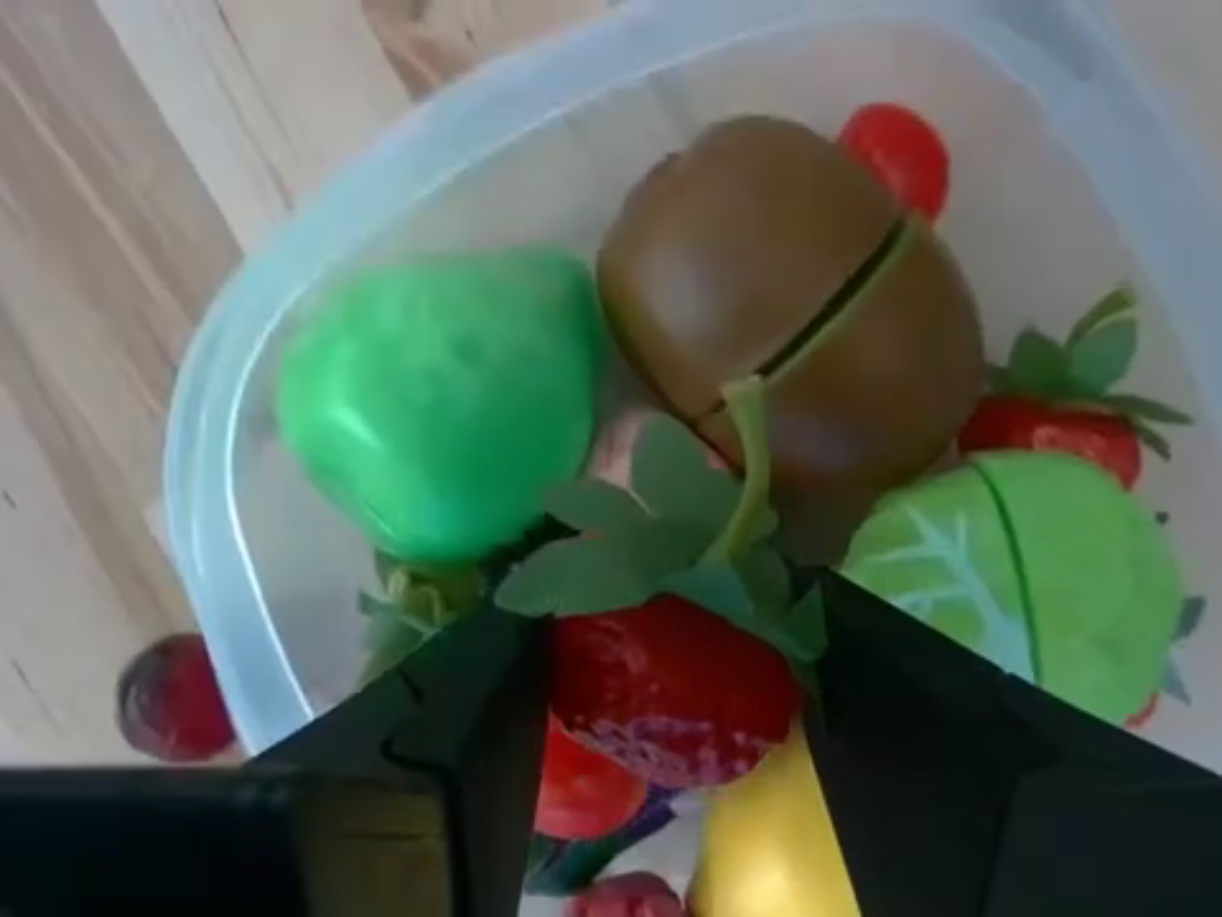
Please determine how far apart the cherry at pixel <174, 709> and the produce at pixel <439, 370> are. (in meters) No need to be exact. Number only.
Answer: 0.09
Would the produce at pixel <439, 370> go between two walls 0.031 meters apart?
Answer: No.
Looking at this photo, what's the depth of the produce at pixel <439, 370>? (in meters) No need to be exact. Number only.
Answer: 0.11
